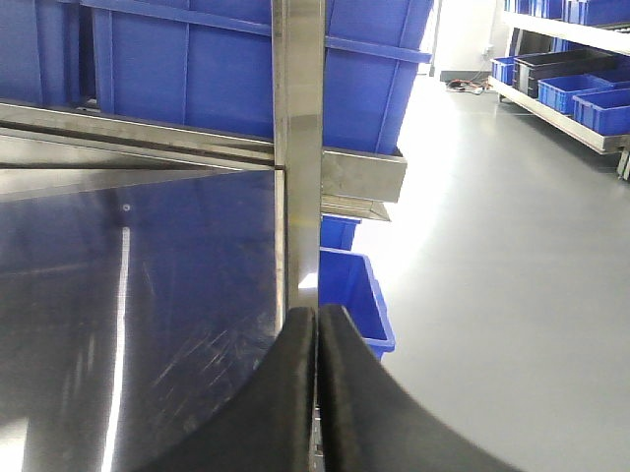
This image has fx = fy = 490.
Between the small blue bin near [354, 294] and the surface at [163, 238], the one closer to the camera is the surface at [163, 238].
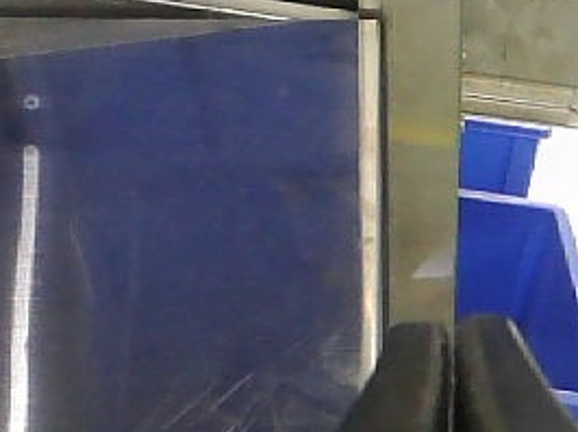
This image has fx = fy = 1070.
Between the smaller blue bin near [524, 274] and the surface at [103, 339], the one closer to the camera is the surface at [103, 339].
